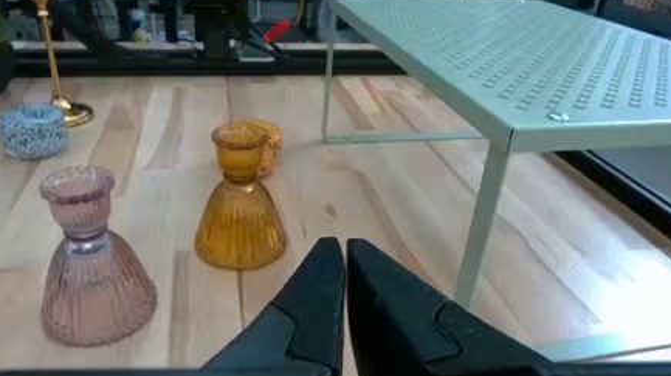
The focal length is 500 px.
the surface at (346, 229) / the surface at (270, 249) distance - 75 mm
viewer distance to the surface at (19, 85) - 633 mm
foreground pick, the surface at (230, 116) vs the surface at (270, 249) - the surface at (270, 249)
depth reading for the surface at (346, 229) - 414 mm
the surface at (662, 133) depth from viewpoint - 242 mm
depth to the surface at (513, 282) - 375 mm
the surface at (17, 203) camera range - 403 mm
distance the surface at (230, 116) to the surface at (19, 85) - 293 mm
